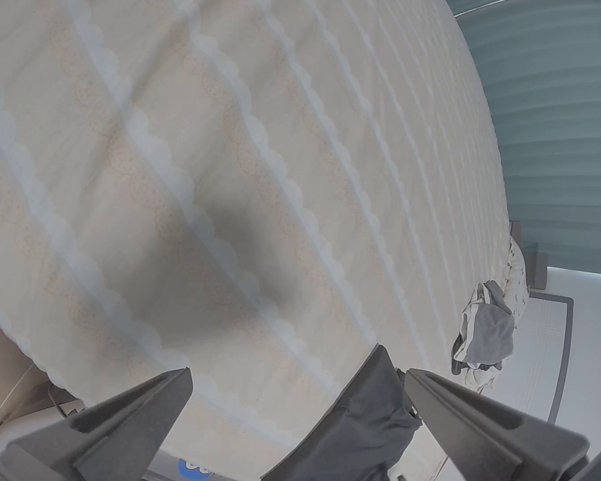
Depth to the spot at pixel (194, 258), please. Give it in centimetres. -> 14.5 cm
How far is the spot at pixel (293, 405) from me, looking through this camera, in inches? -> 7.8 in
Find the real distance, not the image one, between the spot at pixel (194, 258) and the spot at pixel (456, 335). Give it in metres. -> 0.635 m
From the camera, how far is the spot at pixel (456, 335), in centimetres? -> 50.1 cm
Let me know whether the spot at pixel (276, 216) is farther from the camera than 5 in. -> Yes
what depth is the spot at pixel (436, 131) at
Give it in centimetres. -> 37.2 cm
